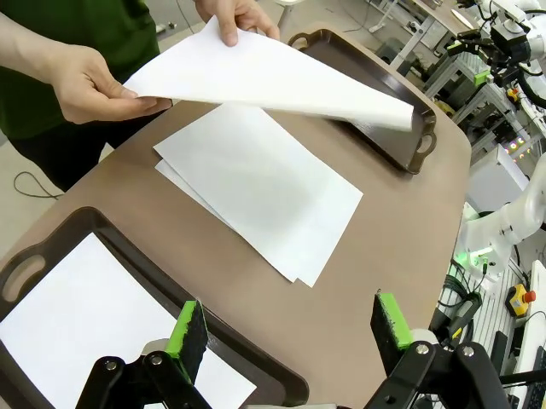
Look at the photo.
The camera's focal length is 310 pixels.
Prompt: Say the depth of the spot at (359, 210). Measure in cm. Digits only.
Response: 53.1

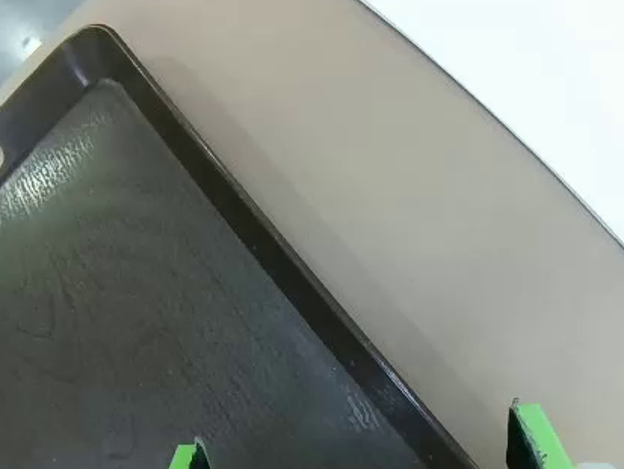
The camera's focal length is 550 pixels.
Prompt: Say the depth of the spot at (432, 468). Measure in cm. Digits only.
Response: 21.7

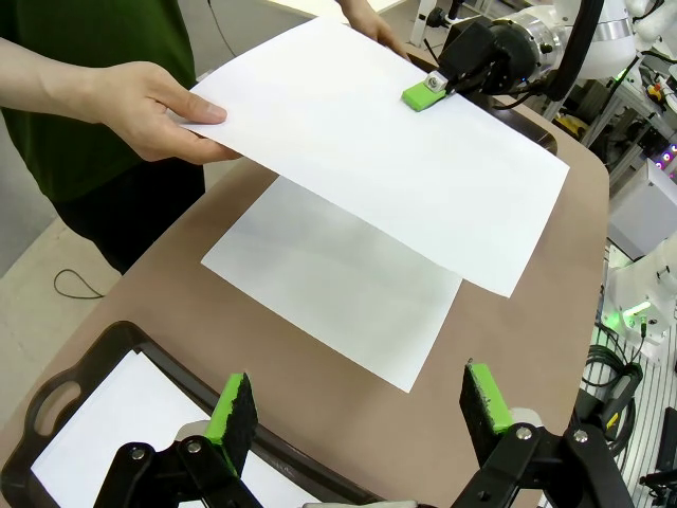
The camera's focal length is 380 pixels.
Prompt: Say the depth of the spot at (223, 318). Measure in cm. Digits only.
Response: 42.6

